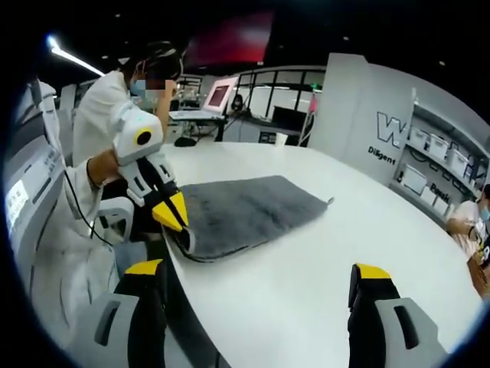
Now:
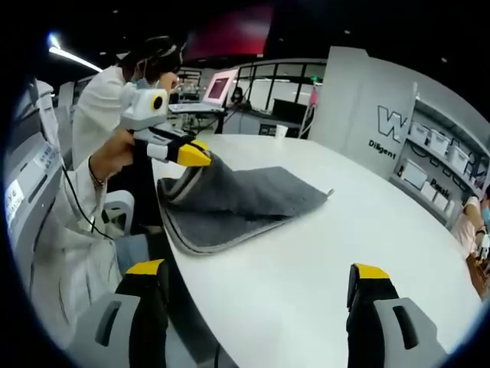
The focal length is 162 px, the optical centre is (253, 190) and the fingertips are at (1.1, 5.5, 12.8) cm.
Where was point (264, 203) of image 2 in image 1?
[264, 212]
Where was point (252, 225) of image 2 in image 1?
[252, 234]
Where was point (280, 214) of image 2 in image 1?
[280, 223]
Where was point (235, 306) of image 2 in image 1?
[235, 314]
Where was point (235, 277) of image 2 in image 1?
[235, 286]
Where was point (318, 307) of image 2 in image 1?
[319, 313]
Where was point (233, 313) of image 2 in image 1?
[232, 322]
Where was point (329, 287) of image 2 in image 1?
[330, 293]
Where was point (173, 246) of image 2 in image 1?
[172, 254]
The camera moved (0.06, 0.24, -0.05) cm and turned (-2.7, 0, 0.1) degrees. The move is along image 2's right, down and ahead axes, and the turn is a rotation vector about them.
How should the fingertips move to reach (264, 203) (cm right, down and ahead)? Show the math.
Match in image 1: (264, 212)
Lens distortion: small
With the camera's turn undone = (264, 212) rotated by (2.7, 0, -0.1) degrees = (264, 204)
Parallax in y = 204 - 203 = 1 px, too small to triangulate
Depth: about 31.9 cm
Right of the camera = (x - centre x) * depth / focal length = (264 - 253) * 31.9 / 162 = 2.2 cm
Down from the camera = (y - centre y) * depth / focal length = (203 - 190) * 31.9 / 162 = 2.6 cm
From the fingertips = (right, down, depth) - fingertips = (2.2, 2.6, 31.9) - (1.1, 5.5, 12.8) = (1.1, -2.9, 19.1) cm
If I closed now, would that point be between the fingertips? no
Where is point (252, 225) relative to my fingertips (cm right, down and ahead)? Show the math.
Match in image 1: (252, 234)
Lens distortion: small
With the camera's turn undone = (252, 234) rotated by (2.7, 0, -0.1) degrees = (252, 226)
Parallax in y = 226 - 225 = 1 px, too small to triangulate
Depth: about 25.9 cm
Right of the camera: about -0.2 cm
Down from the camera: about 5.8 cm
From the fingertips = (right, down, depth) - fingertips = (-0.2, 5.8, 25.9) - (1.1, 5.5, 12.8) = (-1.3, 0.3, 13.1) cm
If I closed now, would that point be between the fingertips? no
